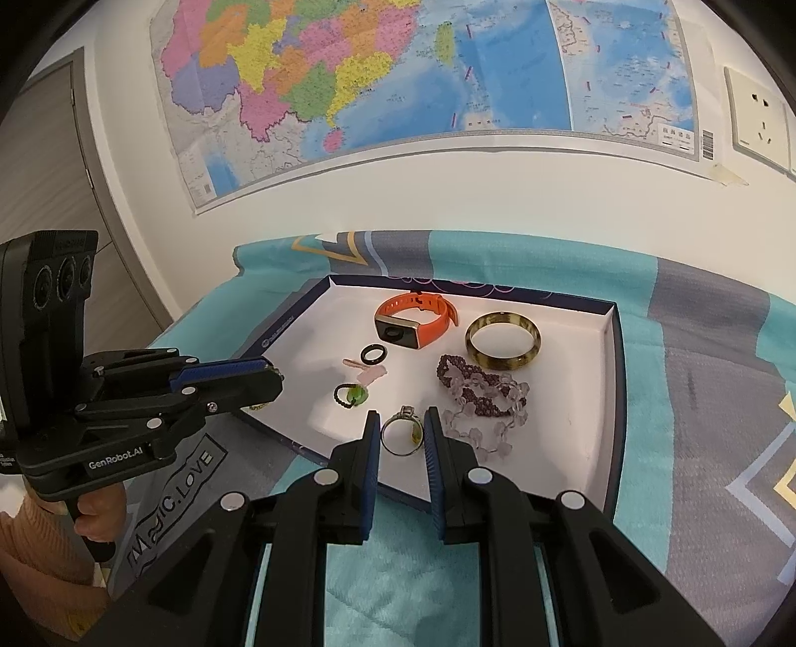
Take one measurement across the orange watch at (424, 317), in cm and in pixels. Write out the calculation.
Actual span: about 7.1 cm
Endpoints: (377, 330), (455, 309)
Span in the image = sqrt((455 - 377)^2 + (330 - 309)^2) = 81 px
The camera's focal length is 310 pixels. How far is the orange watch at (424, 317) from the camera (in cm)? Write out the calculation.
Distance = focal length * actual span / span in the image = 310 * 7.1 / 81 = 27.2 cm
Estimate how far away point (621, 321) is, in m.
0.220
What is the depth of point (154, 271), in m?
1.033
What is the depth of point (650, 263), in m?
0.217
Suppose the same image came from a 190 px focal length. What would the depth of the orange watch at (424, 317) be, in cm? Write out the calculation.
Distance = focal length * actual span / span in the image = 190 * 7.1 / 81 = 16.7 cm
